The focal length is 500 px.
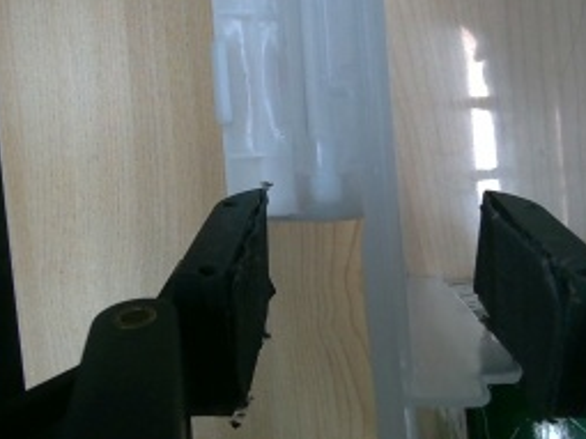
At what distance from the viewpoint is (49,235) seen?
185mm

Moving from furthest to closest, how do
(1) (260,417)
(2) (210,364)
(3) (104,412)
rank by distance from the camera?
(1) (260,417) > (2) (210,364) > (3) (104,412)

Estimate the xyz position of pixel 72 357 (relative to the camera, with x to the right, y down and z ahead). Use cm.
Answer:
(-7.8, 4.9, 18.6)

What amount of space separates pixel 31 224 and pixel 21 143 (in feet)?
0.095

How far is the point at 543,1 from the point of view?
0.509 ft

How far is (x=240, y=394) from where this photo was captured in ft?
0.253

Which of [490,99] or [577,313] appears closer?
[577,313]

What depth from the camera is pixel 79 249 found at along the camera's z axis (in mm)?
184

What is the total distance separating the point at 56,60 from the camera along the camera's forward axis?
0.181 m

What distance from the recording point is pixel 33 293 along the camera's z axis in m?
0.187

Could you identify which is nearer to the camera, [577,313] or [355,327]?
[577,313]

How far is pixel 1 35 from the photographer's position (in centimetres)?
18.3

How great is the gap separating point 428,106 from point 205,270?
0.114m

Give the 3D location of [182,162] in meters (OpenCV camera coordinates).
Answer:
(-0.038, -0.020, 0.176)

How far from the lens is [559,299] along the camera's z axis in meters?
0.070

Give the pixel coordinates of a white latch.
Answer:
(288, 83)

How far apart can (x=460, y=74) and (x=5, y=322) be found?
0.681ft

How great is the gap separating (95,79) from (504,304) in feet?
0.509
